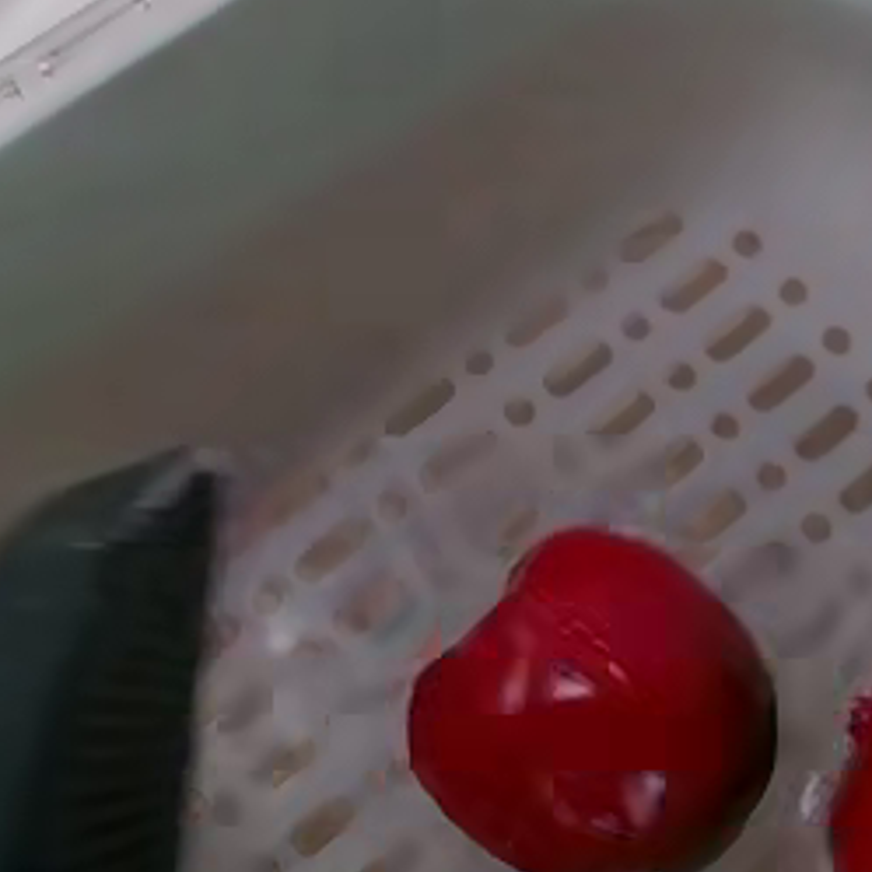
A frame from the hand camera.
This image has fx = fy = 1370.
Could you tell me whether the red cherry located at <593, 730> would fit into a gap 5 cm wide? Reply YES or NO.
YES
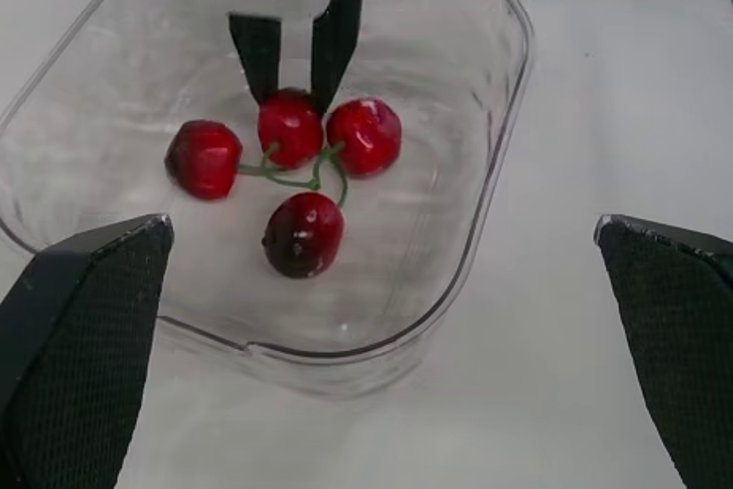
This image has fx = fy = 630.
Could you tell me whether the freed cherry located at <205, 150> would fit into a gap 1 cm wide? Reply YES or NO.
NO
